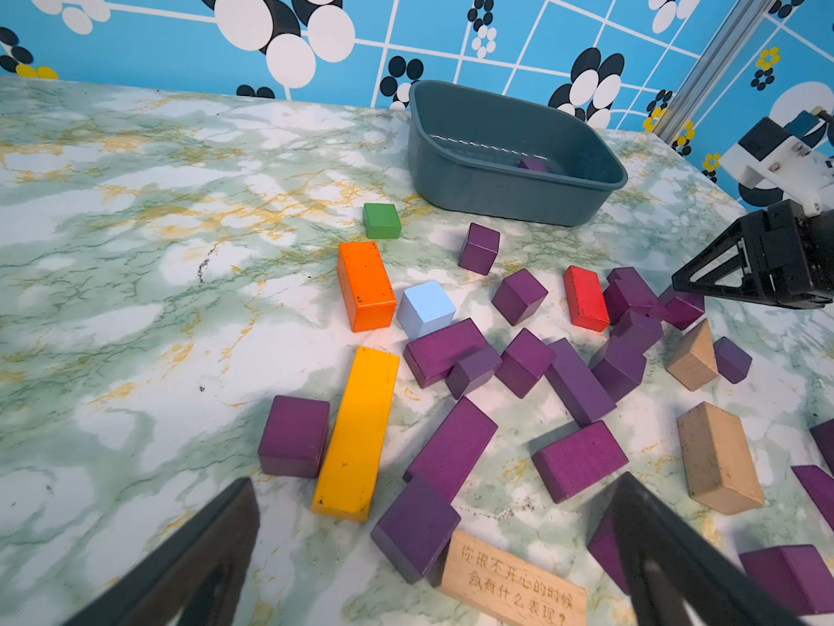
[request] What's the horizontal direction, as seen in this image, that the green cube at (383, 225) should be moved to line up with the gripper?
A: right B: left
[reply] A
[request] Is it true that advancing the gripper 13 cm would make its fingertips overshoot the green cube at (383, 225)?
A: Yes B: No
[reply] B
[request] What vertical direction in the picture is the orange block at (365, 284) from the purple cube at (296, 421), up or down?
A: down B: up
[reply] B
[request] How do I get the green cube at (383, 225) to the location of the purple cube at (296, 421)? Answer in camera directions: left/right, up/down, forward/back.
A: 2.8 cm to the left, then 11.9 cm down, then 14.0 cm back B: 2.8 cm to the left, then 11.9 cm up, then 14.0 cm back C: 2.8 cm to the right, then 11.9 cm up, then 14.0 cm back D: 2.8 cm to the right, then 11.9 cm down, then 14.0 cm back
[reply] A
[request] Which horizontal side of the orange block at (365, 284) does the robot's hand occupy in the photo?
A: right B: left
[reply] A
